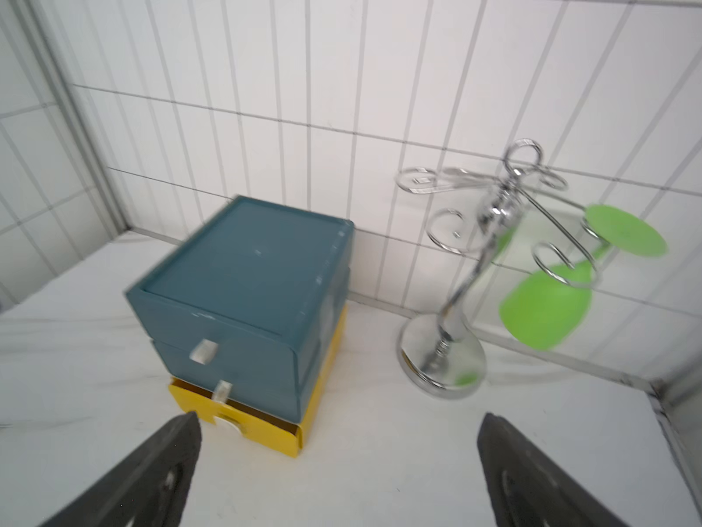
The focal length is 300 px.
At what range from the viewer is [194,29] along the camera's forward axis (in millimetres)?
447

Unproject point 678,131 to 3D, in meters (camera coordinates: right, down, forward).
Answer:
(0.373, -0.140, 0.351)

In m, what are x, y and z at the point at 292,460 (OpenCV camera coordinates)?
(-0.080, 0.246, 0.394)

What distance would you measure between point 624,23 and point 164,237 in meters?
0.883

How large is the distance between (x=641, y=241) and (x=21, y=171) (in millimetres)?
984

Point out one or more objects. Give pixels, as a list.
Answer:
- green glass [544,305]

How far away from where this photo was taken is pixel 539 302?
0.384 m

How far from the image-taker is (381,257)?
0.579 m

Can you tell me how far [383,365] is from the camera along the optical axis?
512 millimetres

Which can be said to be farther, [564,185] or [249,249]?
[564,185]

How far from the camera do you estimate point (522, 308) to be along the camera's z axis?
400 mm

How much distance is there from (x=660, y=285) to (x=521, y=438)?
0.526 m

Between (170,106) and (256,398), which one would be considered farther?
(170,106)

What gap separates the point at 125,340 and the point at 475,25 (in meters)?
0.685

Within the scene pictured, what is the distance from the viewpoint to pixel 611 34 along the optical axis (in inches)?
12.95

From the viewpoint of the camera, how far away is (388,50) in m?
0.392

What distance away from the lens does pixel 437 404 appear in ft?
1.539

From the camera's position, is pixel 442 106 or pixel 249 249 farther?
pixel 442 106
